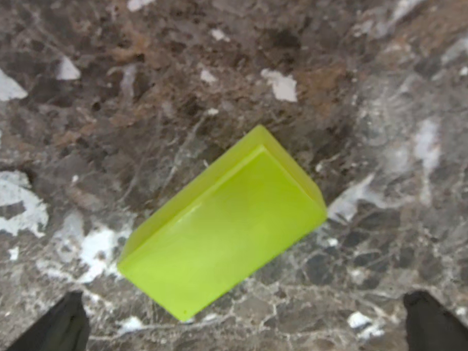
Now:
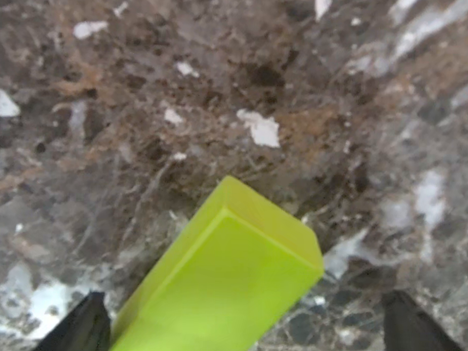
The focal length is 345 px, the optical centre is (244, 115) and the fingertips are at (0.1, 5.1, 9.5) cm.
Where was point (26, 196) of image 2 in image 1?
[82, 150]
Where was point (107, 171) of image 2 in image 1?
[151, 126]
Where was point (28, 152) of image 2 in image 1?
[86, 111]
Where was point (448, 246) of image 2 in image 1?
[444, 189]
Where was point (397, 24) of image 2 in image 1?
out of view
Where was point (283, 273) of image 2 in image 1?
[292, 204]
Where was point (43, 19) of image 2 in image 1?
out of view
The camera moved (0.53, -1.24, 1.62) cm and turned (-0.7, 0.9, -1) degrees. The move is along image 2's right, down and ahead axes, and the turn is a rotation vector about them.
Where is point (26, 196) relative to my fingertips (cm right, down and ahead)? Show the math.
Same point in image 1: (82, 150)
Lens distortion: small
Without the rotation = (82, 150) rotated by (0.7, -0.9, 1) degrees = (75, 143)
Shift in y = 143 - 196 = -53 px
Pixels from centre = 143 - 115 = 28 px
Depth = (focal length * move down - pixels from centre * move ahead) / shift = (345 * (-1.24) - 28 * 1.62) / (-53) = (-427.8 - 45.36) / (-53) = -473.16 / (-53) = 8.9 cm
Right of the camera ≈ -5.6 cm
Down from the camera ≈ 1.9 cm
Offset = (right, down, depth) - fingertips = (-5.6, 1.9, 8.9) - (0.1, 5.1, 9.5) = (-5.7, -3.2, -0.6) cm
Is that point where the fingertips would close? no
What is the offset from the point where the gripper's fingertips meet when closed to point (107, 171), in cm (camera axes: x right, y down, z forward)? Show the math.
Same point in image 1: (151, 126)
Lens distortion: small
Without the rotation = (151, 126) rotated by (0.7, -0.9, 1) degrees = (145, 120)
Shift in y = 120 - 171 = -51 px
Pixels from centre = 120 - 115 = 5 px
Depth = (focal length * move down - pixels from centre * move ahead) / shift = (345 * (-1.24) - 5 * 1.62) / (-51) = (-427.8 - 8.1) / (-51) = -435.9 / (-51) = 8.5 cm
Right of the camera = (x - centre x) * depth / focal length = (107 - 244) * 8.5 / 345 = -3.4 cm
Down from the camera = (y - centre y) * depth / focal length = (171 - 115) * 8.5 / 345 = 1.4 cm
Offset = (right, down, depth) - fingertips = (-3.4, 1.4, 8.5) - (0.1, 5.1, 9.5) = (-3.5, -3.7, -1.0) cm
Is that point where the fingertips would close? no
